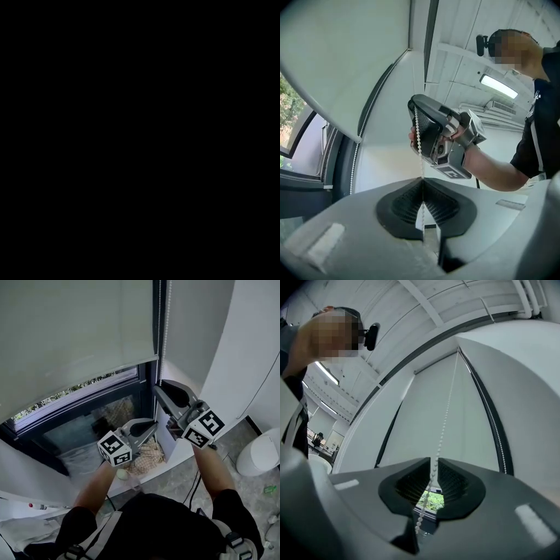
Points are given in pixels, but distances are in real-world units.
The direct distance between pixel (432, 365) and pixel (396, 370) works out to 2.8 feet.
The scene depth at pixel (374, 392) is 7.0 feet.
Between pixel (402, 384) and pixel (390, 358), the one that lies farther from the camera is pixel (390, 358).
In this image, pixel (373, 364) is behind pixel (363, 418) by roughly 3.2 feet.
The depth of pixel (396, 370) is 4.9 feet.
The estimated depth of pixel (432, 365) from the camera is 3.3 feet.
